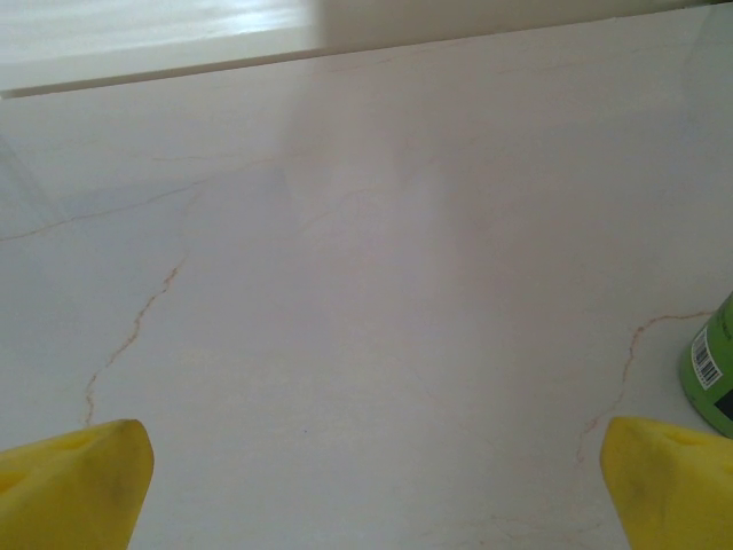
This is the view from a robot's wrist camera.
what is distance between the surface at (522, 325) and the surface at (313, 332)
About 8.8 cm.
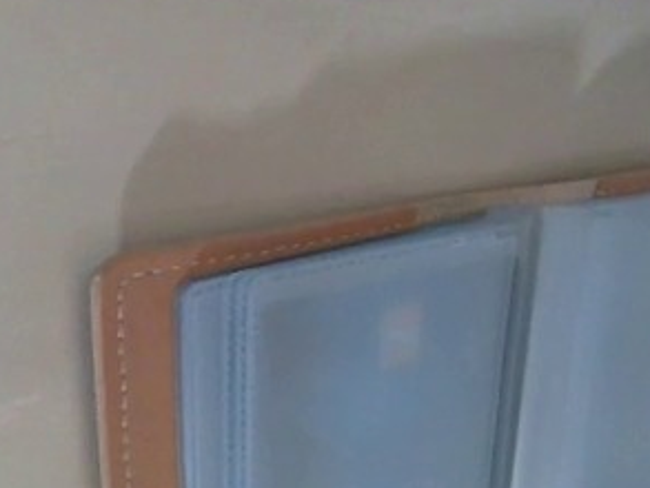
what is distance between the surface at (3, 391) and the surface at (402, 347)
About 6.5 cm.
